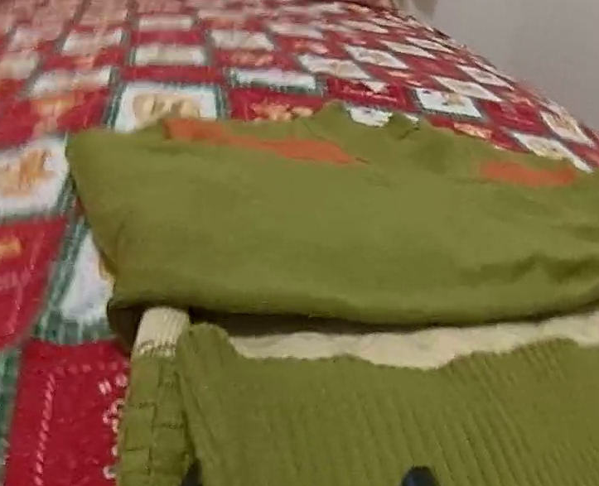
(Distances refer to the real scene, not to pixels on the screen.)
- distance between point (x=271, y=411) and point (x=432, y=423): 1.9 inches
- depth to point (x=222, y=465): 4.2 inches
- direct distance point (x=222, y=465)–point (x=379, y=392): 2.2 inches
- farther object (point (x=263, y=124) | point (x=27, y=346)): Point (x=263, y=124)
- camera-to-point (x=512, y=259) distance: 8.6 inches
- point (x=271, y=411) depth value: 5.1 inches
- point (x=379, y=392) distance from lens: 5.7 inches
